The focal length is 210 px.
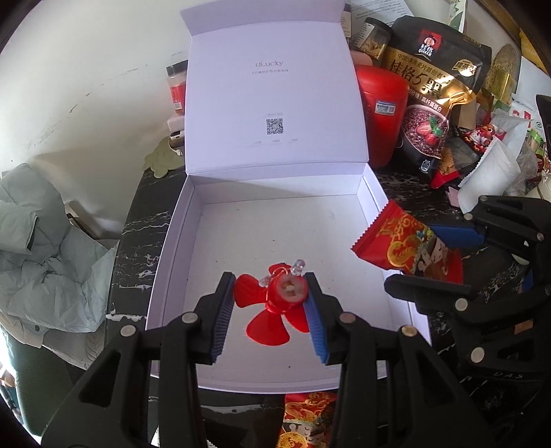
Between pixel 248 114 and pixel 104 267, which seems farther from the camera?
pixel 104 267

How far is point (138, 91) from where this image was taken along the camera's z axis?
333 millimetres

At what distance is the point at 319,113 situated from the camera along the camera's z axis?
22.2 cm

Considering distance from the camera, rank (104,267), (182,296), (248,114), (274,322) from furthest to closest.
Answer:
(104,267), (248,114), (182,296), (274,322)

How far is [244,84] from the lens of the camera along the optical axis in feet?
0.72

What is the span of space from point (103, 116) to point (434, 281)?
622 millimetres

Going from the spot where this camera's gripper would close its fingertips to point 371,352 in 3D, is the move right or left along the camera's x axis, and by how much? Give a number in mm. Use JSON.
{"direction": "right", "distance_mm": 34}

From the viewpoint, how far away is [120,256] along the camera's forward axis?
0.801ft

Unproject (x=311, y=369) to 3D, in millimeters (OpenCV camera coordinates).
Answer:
(37, 132, 152)

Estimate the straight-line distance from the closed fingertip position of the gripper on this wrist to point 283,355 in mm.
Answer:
93

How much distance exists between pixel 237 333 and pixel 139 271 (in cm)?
15.1

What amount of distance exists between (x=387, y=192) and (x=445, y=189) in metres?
0.13

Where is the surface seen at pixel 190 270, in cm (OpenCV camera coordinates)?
(-8.9, 5.5, 22.3)

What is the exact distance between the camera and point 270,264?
0.22 meters

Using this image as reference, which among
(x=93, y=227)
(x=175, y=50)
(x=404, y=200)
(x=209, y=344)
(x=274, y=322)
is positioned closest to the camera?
(x=209, y=344)

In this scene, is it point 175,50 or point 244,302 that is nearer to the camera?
point 244,302

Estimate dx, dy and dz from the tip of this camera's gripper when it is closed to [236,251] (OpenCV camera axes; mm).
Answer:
(-37, -1, 104)

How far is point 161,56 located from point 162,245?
0.38 meters

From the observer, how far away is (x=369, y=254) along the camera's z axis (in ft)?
0.37

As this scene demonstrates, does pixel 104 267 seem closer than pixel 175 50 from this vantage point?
No

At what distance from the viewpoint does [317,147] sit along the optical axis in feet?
0.75

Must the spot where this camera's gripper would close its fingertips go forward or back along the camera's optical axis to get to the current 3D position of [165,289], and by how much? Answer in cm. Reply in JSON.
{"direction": "forward", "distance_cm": 3.9}

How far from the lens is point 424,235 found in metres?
0.11

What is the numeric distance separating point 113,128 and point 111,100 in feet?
0.25

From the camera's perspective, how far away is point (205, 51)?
0.700 feet

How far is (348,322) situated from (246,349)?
0.13 meters

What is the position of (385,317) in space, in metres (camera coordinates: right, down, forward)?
(0.116, 0.096, 0.172)
